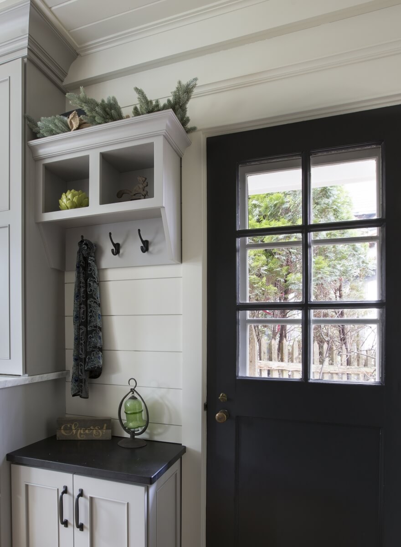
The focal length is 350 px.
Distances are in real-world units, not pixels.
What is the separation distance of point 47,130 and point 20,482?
146cm

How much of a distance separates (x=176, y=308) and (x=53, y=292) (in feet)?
2.04

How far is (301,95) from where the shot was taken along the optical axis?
1.43m

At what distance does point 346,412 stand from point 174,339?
0.74 meters

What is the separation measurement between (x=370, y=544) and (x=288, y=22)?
78.7 inches

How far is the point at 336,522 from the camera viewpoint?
1.32 m

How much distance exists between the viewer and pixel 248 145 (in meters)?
1.52

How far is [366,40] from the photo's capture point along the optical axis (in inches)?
52.9

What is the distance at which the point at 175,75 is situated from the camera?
1621 millimetres

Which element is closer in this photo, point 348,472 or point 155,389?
point 348,472

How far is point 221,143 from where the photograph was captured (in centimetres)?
156

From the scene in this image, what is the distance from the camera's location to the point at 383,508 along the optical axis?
1272 millimetres

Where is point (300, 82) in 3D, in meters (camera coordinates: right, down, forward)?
(0.40, -0.78, 1.44)

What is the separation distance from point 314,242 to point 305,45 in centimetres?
79

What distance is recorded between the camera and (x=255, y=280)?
1494 mm

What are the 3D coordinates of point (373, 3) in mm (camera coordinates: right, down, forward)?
(640, -999, 1310)

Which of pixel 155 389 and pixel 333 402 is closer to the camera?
pixel 333 402

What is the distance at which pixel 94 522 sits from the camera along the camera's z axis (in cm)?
131

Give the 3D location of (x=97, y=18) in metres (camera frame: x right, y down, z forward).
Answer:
(-0.46, -1.13, 1.57)

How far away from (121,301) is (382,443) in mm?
1207
